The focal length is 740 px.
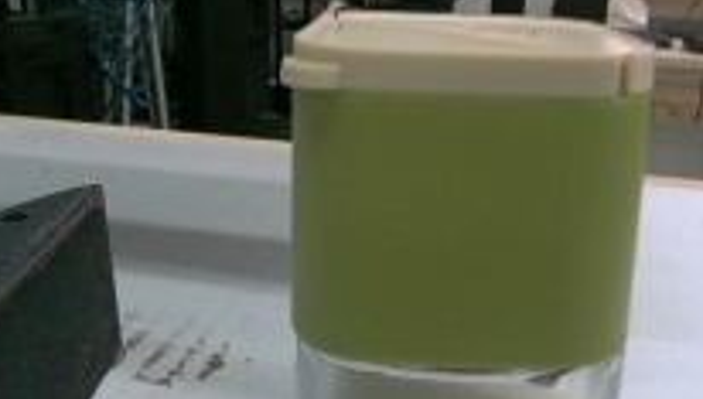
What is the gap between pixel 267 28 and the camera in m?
2.644

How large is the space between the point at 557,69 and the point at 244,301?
0.224 meters

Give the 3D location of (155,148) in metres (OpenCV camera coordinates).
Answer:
(-0.135, -0.036, 0.523)

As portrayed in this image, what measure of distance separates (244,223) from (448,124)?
0.291 meters

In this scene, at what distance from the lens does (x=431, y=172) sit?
0.114 metres

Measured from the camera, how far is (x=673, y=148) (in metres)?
1.626

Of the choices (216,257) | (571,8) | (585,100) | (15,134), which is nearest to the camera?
(585,100)

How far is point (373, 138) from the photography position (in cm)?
11.4

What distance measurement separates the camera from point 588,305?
0.393 ft

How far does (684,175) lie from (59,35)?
5.426ft

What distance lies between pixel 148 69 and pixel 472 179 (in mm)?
2443

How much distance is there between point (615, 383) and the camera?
0.134m

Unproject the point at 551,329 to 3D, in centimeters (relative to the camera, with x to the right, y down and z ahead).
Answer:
(3.3, 2.1, 12.1)

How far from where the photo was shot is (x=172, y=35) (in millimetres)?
2518

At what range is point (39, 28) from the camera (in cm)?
199.1

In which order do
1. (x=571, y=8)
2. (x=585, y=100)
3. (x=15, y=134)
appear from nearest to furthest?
1. (x=585, y=100)
2. (x=571, y=8)
3. (x=15, y=134)

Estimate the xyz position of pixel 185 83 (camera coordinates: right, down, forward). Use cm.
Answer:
(-55.4, -39.4, 252.6)

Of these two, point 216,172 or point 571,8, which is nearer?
point 571,8

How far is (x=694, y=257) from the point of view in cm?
34.6

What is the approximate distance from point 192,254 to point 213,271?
2.4 cm

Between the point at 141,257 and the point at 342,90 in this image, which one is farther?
the point at 141,257

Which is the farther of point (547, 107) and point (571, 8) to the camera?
point (571, 8)

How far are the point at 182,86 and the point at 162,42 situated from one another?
0.160 metres
